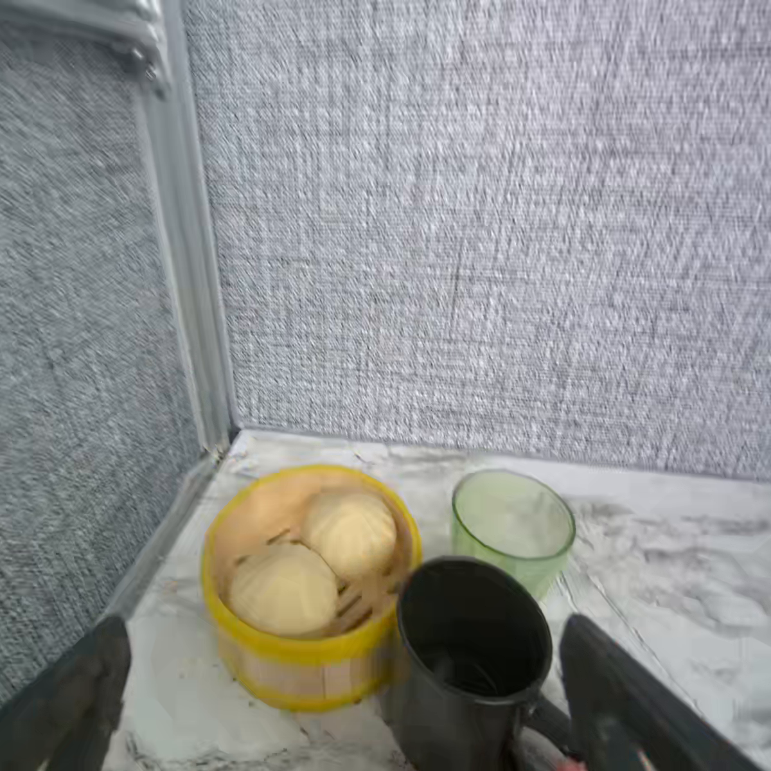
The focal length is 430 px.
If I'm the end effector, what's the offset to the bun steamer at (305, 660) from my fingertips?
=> Left: 1.7 cm / down: 15.5 cm / forward: 9.6 cm
